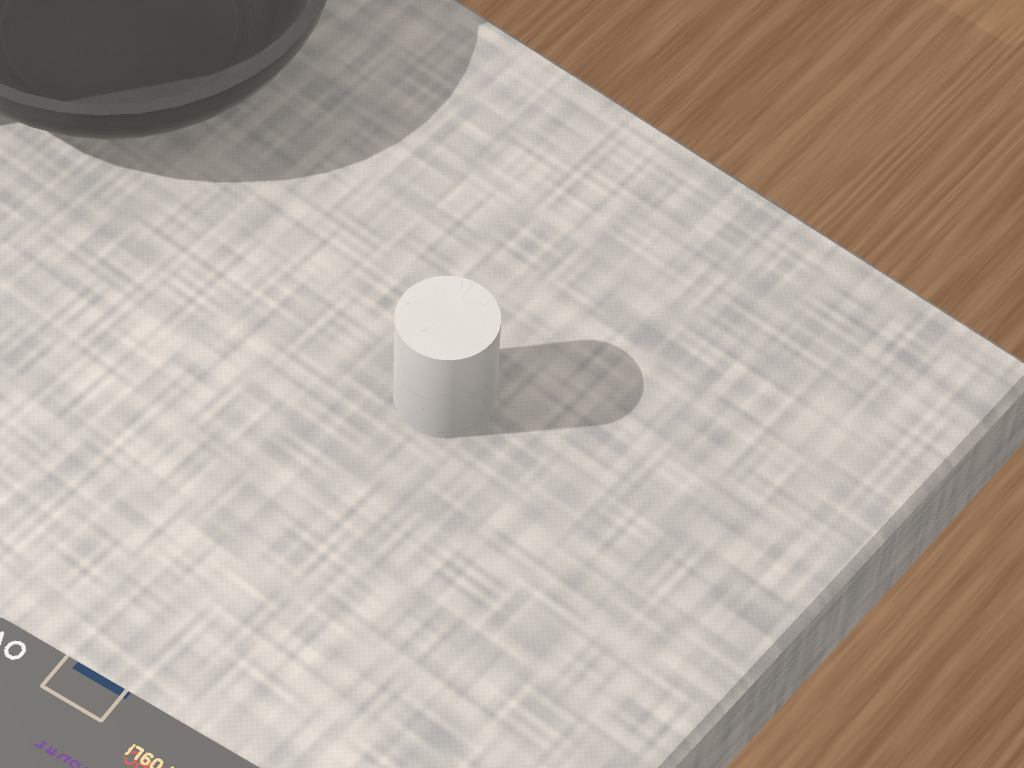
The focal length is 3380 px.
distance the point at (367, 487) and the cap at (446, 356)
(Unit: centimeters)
Roughly 3.4 cm.
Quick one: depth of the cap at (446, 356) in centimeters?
Roughly 67.3 cm.
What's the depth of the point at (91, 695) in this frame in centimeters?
Roughly 65.3 cm.
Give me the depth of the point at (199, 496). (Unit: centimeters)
Roughly 68.3 cm.
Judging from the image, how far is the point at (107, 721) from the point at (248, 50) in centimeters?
Roughly 17.0 cm.
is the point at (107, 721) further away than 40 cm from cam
Yes.
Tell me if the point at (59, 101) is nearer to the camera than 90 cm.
Yes.
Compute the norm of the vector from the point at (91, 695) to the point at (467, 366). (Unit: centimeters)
Roughly 9.9 cm.
